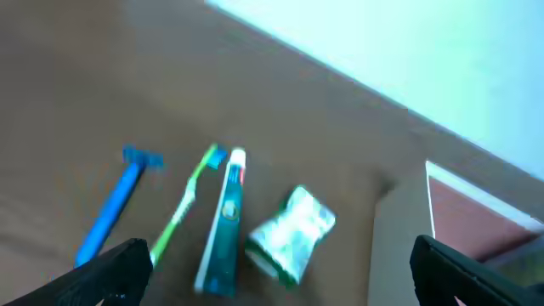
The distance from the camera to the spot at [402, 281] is 23.1 centimetres.
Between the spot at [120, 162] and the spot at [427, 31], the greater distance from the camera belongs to the spot at [427, 31].
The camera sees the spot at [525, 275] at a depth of 27.4 centimetres.
